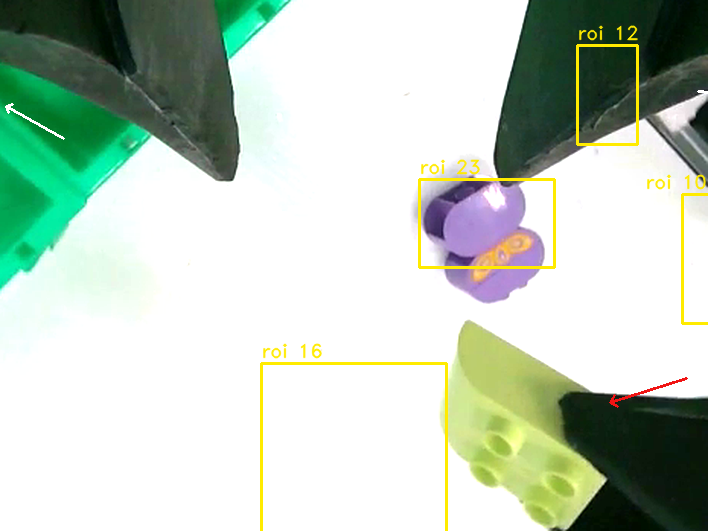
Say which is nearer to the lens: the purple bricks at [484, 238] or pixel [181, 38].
pixel [181, 38]
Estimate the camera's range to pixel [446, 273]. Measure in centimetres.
~42.2cm
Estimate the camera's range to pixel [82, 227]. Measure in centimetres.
~33.8cm
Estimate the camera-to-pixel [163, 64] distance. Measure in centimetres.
~8.4cm
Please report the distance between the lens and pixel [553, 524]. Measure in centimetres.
~14.7cm
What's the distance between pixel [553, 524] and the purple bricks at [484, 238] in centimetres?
~26.0cm
